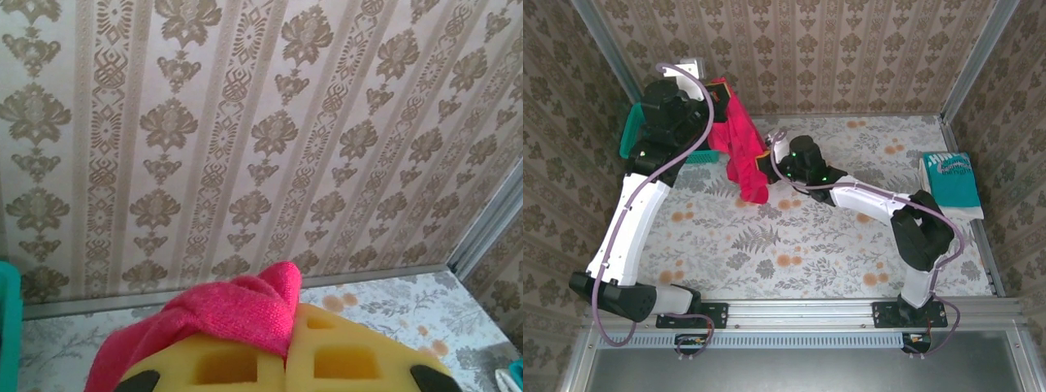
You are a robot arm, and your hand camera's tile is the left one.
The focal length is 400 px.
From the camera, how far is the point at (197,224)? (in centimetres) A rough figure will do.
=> Around 61 cm.
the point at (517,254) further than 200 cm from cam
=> nope
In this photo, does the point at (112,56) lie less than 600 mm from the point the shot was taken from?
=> yep
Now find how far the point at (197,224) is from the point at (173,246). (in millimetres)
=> About 54 mm apart.
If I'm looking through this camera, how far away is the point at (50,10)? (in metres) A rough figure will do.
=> It's roughly 0.37 m from the lens.
